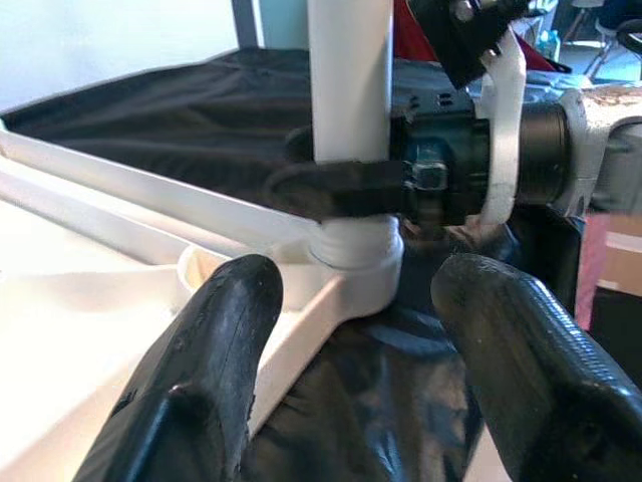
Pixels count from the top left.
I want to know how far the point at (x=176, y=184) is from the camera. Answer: 28.0 cm
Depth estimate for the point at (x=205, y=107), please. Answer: 48.1 cm
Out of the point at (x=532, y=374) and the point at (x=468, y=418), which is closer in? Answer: the point at (x=532, y=374)
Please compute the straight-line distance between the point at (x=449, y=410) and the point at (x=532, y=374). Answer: 12.4 cm
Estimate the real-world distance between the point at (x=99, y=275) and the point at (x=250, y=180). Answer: 15.1 cm
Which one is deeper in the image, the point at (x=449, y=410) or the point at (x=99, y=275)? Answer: the point at (x=99, y=275)
